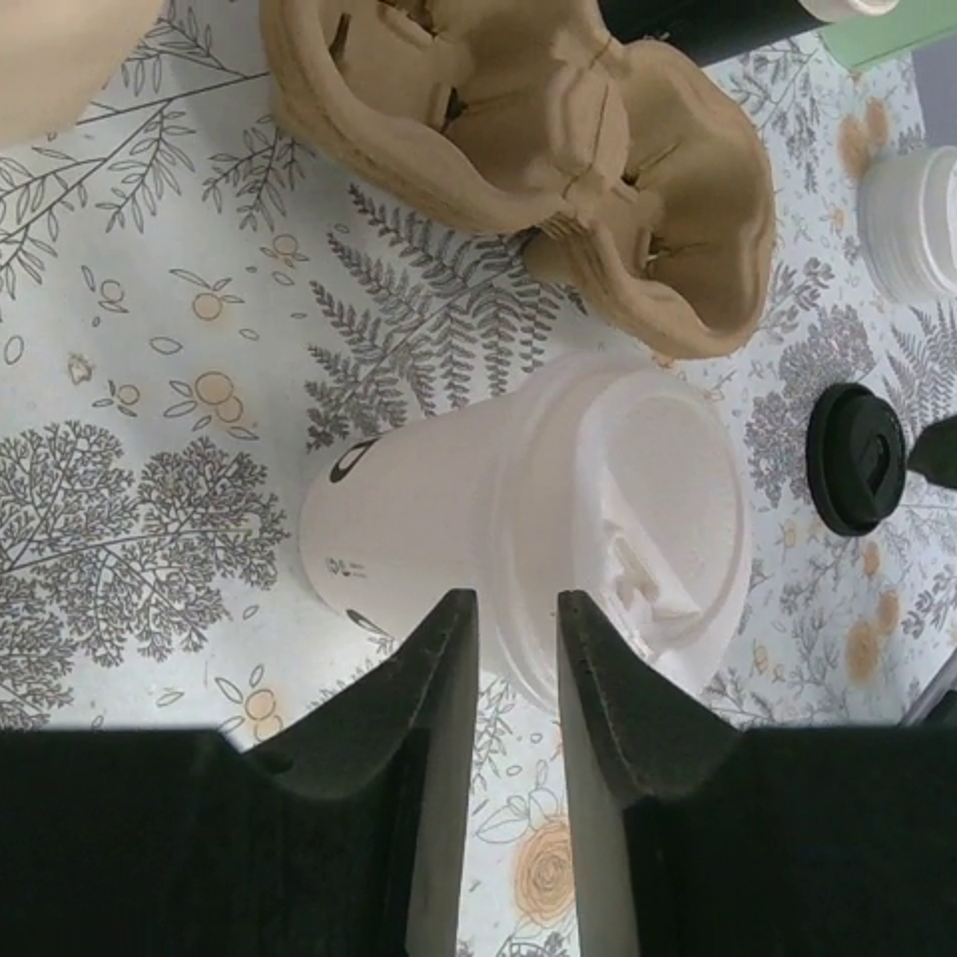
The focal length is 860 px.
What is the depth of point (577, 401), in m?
0.186
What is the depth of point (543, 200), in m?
0.266
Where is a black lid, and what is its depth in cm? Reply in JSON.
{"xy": [854, 443], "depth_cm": 47.3}
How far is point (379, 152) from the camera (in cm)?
22.8
